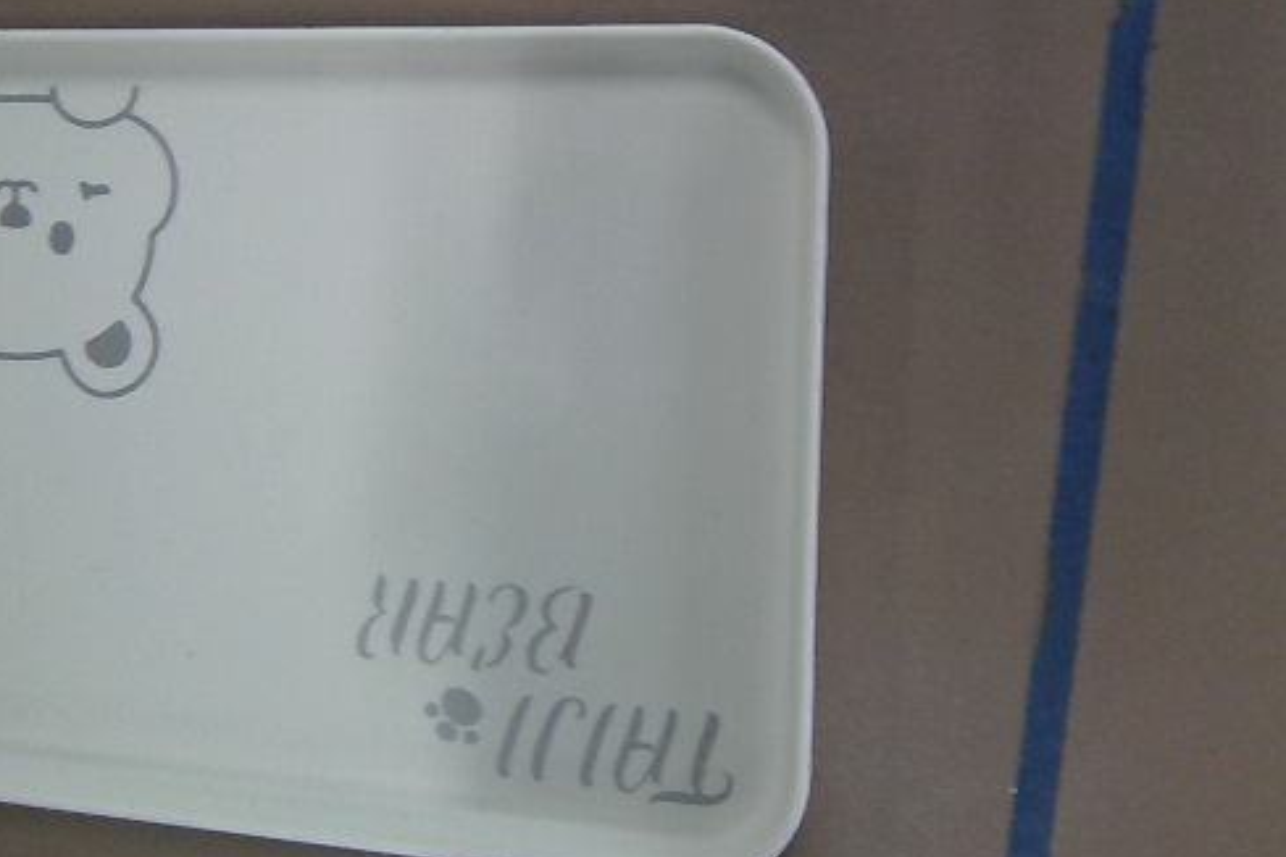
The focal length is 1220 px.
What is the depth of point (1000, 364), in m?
0.31
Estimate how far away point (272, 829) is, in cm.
33.9
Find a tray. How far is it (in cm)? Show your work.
Pixel: (293, 421)
Endpoints: (283, 838), (302, 31)
Span in pixels = √((302 − 283)² + (838 − 31)²) = 807 px
True span ≈ 22.5 cm
Distance from the camera = focal length × true span / span in pixels = 1220 × 22.5 / 807 = 34.0 cm
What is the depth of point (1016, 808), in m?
0.31
